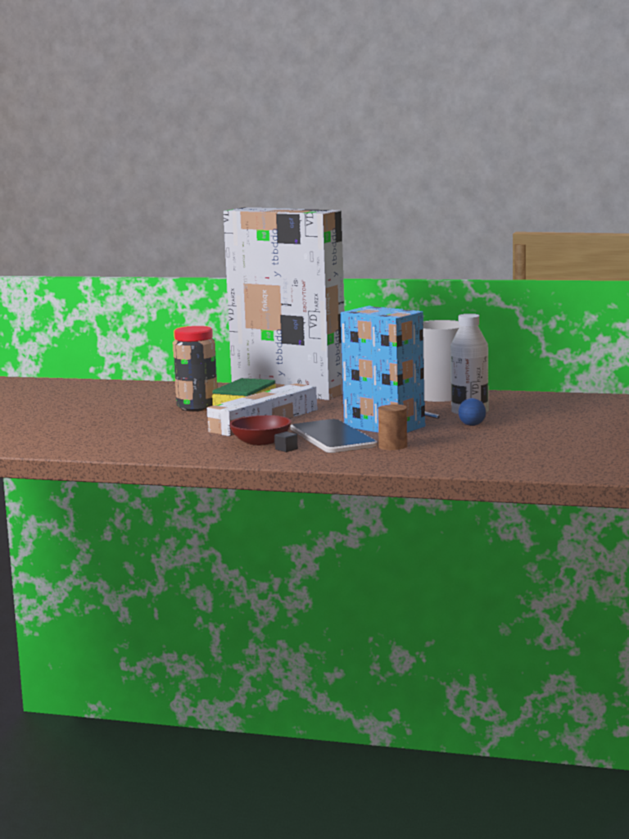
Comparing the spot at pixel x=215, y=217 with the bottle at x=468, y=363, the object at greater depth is the spot at pixel x=215, y=217.
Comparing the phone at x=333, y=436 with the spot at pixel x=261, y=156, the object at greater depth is the spot at pixel x=261, y=156.
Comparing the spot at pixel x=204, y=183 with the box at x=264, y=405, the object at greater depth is the spot at pixel x=204, y=183.
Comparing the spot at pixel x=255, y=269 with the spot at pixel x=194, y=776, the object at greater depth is the spot at pixel x=194, y=776.
